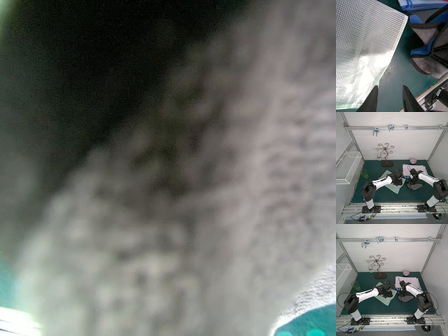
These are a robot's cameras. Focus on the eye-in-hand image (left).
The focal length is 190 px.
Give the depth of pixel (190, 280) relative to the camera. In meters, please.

Roughly 0.054 meters from the viewpoint.

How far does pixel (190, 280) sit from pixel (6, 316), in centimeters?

~40.8 centimeters

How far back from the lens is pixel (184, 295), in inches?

I'd estimate 2.1 inches.

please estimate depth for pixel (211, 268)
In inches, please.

That's 2.2 inches.

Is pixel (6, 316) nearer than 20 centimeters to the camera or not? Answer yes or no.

no

